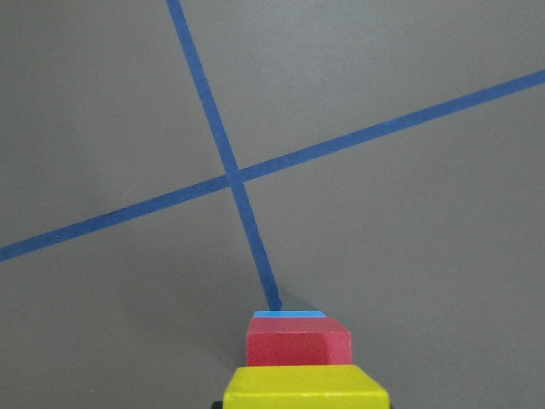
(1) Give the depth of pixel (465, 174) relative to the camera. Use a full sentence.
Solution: The estimated depth of pixel (465, 174) from the camera is 29.9 centimeters.
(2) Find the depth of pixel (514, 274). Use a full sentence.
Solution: Looking through the camera, pixel (514, 274) is about 29.0 centimeters away.
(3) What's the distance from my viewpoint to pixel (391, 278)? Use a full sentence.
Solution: In camera coordinates, pixel (391, 278) has a depth of 29.0 centimeters.
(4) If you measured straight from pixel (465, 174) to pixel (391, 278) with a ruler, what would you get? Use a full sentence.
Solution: distance from pixel (465, 174) to pixel (391, 278) is roughly 9.7 centimeters
